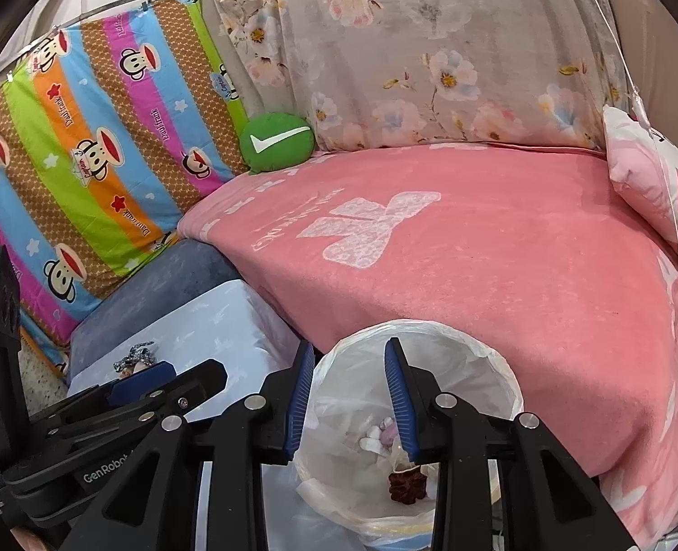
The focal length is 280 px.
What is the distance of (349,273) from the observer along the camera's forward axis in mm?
430

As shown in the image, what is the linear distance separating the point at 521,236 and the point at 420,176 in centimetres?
34.4

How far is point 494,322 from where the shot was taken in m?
0.279

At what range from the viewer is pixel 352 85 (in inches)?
33.91

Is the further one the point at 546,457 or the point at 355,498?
the point at 355,498

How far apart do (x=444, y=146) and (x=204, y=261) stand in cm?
86.6

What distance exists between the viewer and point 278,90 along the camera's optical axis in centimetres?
107.2

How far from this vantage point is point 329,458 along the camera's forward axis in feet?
1.000

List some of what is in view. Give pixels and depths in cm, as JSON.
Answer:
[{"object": "bin", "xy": [483, 362], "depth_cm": 27.5}]

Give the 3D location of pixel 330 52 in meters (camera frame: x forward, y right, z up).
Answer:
(0.795, -0.041, 0.822)

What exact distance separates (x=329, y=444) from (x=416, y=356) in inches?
6.54

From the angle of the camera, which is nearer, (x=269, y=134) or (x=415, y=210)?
(x=415, y=210)

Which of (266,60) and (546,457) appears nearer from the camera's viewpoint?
(546,457)

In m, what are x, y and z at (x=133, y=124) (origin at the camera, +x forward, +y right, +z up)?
(0.750, -0.801, 0.589)

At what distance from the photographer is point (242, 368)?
1.286ft

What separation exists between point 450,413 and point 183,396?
0.366 feet

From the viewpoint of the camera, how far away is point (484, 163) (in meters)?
0.608

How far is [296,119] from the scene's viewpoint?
3.863 feet
